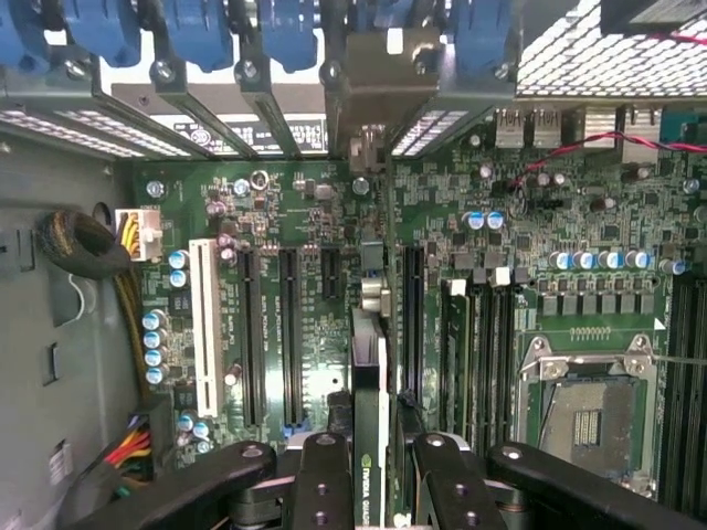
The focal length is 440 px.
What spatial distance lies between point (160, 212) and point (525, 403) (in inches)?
8.30

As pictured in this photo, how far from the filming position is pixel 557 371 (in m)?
0.23

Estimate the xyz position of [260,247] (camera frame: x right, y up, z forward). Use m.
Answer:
(-0.046, 0.011, 0.216)

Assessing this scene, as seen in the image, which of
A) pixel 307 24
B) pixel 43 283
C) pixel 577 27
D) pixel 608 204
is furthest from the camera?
pixel 608 204

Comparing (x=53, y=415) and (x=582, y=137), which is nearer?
(x=53, y=415)

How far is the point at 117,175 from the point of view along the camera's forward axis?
206 mm

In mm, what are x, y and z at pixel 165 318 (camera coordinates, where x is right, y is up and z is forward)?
(-93, -24, 215)

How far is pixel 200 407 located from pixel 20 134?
0.14 meters

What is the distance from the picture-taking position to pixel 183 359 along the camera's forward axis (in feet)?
0.72

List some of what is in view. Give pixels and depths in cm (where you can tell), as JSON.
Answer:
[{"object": "gpu", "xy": [370, 381]}, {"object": "motherboard", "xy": [276, 189], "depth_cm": 21.4}]

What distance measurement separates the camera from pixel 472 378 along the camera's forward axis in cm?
22.6

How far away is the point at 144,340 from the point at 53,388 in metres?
0.05

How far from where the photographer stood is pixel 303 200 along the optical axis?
215 mm

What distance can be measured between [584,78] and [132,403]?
0.804ft

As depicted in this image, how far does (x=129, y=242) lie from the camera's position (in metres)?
0.18

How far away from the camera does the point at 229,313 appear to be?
0.715ft

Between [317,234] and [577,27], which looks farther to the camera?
[317,234]

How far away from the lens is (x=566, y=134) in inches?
7.92
